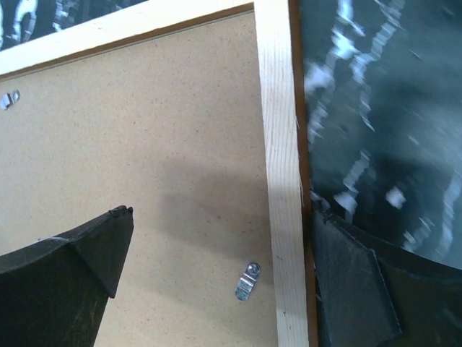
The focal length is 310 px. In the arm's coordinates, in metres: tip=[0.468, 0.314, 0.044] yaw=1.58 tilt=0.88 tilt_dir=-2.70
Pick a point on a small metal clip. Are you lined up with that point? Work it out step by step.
Small metal clip: pixel (247, 281)
Where the gripper would land, going straight down: (234, 207)
Error right in the image: about 0.007 m
Error up in the image: about -0.040 m
Image right, in the arm's axes = (cos(yaw), sin(yaw)) = (cos(1.58), sin(1.58)) = (-0.009, 1.000)
Image up, in the arm's axes = (-sin(yaw), cos(yaw)) = (-1.000, -0.009)
Move = error right * image right + error up * image up = 0.007 * (-0.009, 1.000) + (-0.040) * (-1.000, -0.009) = (0.040, 0.007) m
New position = tip + move = (0.468, 0.314) + (0.040, 0.007) = (0.508, 0.321) m
Length of the move = sqrt(0.040^2 + 0.007^2) = 0.041 m
Lined up (within 0.02 m)? 0.041 >= 0.02, so no
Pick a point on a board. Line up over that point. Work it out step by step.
Board: pixel (131, 130)
Where the gripper would land, going straight down: (234, 207)
Error right in the image: about -0.068 m
Error up in the image: about 0.042 m
Image right, in the arm's axes = (cos(yaw), sin(yaw)) = (cos(1.58), sin(1.58)) = (-0.009, 1.000)
Image up, in the arm's axes = (-sin(yaw), cos(yaw)) = (-1.000, -0.009)
Move = error right * image right + error up * image up = -0.068 * (-0.009, 1.000) + 0.042 * (-1.000, -0.009) = (-0.041, -0.068) m
New position = tip + move = (0.468, 0.314) + (-0.041, -0.068) = (0.427, 0.246) m
Length of the move = sqrt((-0.041)^2 + (-0.068)^2) = 0.079 m
Lined up already (within 0.02 m)? 0.079 >= 0.02, so no
